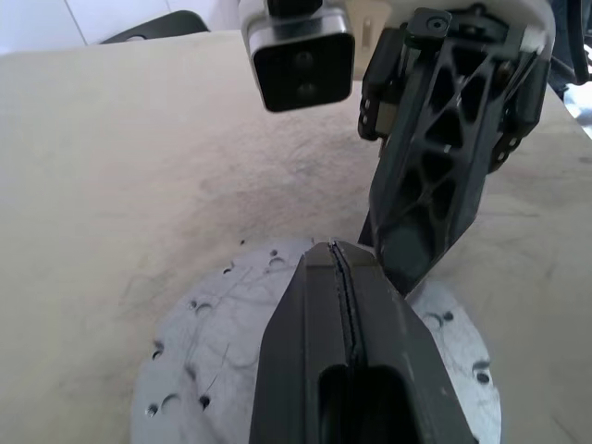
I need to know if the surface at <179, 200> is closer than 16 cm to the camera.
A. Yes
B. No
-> B
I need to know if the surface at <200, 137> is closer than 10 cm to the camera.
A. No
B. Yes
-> A
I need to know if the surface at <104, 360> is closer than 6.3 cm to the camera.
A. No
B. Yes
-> A
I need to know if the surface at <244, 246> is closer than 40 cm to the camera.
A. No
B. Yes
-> B
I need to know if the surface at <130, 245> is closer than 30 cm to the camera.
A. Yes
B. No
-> A
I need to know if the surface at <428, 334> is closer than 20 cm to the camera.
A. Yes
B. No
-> A
